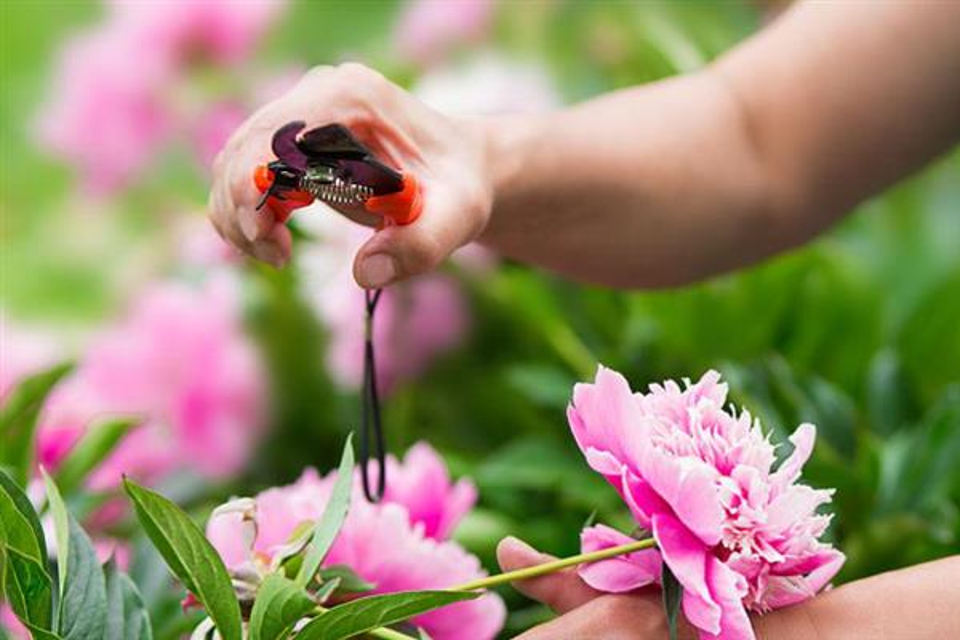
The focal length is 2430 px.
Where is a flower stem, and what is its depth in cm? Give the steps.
Pixel: (556, 565)
Edge pixels: (450, 589), (655, 541)
Size in pixels = sqrt((655 - 450)^2 + (589 - 541)^2) = 211 px
True size ≈ 7.6 cm
Distance = focal length * true size / size in pixels = 2430 * 7.6 / 211 = 87.5 cm
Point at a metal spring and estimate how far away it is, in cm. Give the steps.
Pixel: (336, 191)
Edge pixels: (301, 184), (372, 196)
Size in pixels = sqrt((372 - 301)^2 + (196 - 184)^2) = 72 px
True size ≈ 2.6 cm
Distance = focal length * true size / size in pixels = 2430 * 2.6 / 72 = 87.8 cm
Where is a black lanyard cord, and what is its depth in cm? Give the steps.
Pixel: (372, 410)
Edge pixels: (368, 290), (373, 501)
Size in pixels = sqrt((373 - 368)^2 + (501 - 290)^2) = 211 px
True size ≈ 8.9 cm
Distance = focal length * true size / size in pixels = 2430 * 8.9 / 211 = 102.5 cm
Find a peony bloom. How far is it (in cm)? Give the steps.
Pixel: (165, 389)
Edge pixels: (44, 463), (247, 340)
Size in pixels = sqrt((247 - 44)^2 + (463 - 340)^2) = 237 px
True size ≈ 14.6 cm
Distance = focal length * true size / size in pixels = 2430 * 14.6 / 237 = 149.7 cm
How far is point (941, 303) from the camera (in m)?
1.54
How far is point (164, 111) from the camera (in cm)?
172.9
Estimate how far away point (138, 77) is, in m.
1.71
